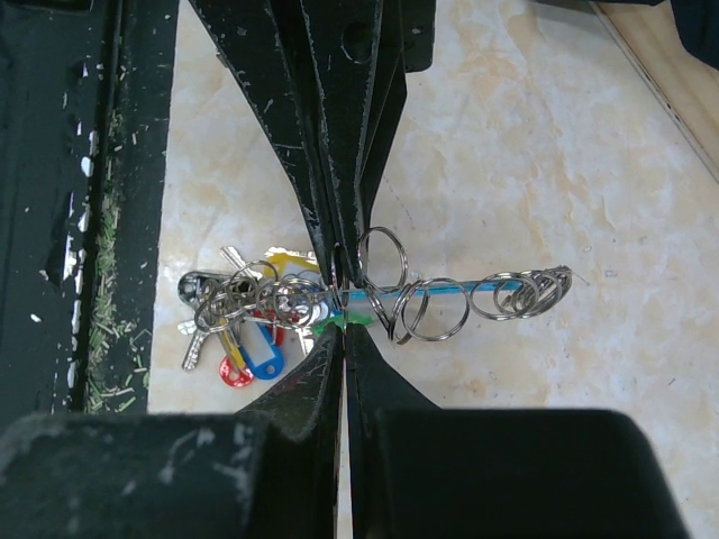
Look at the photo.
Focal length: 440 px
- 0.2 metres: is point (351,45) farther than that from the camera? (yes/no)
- No
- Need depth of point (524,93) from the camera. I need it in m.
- 0.32 metres
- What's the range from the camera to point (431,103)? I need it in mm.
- 305 millimetres
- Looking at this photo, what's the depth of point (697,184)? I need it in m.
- 0.33 metres
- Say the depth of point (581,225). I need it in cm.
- 32 centimetres
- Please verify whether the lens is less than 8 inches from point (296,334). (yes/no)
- No
